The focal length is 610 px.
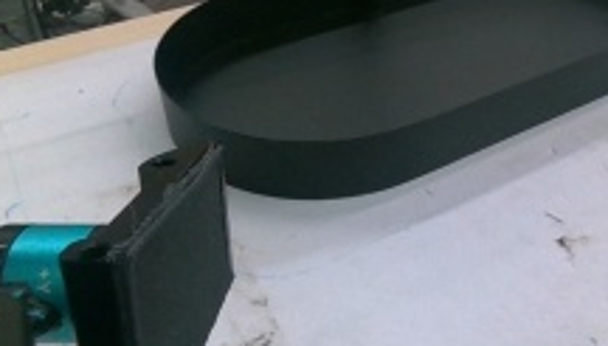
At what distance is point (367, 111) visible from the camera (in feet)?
0.982

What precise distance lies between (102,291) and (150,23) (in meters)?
0.350

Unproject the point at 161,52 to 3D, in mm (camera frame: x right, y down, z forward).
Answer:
(-66, -57, 298)

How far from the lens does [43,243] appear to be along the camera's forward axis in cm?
8.3

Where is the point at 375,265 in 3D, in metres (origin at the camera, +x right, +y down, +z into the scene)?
(0.027, 0.034, 0.223)

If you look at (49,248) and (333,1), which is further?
(333,1)

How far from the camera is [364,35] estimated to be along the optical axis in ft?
1.179

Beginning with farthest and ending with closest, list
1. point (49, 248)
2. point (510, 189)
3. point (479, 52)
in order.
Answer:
point (479, 52) > point (510, 189) > point (49, 248)

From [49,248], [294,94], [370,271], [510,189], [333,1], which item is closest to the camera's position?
[49,248]

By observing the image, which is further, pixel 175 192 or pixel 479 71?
pixel 479 71

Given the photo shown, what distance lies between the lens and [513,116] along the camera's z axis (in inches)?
10.57

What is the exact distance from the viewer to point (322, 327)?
20.4 cm

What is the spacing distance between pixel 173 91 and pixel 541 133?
18.0 centimetres

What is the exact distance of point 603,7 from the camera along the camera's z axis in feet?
1.206

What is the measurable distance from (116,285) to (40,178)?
8.78 inches

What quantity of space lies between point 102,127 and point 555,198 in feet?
0.688

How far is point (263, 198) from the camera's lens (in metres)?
0.257

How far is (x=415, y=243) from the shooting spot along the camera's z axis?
9.08 inches

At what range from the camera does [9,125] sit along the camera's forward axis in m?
0.311

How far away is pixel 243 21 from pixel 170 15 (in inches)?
3.22

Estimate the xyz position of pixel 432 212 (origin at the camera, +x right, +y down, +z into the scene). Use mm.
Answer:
(52, 16, 242)

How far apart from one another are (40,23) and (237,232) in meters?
1.485

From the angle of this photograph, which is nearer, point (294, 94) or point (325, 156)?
point (325, 156)
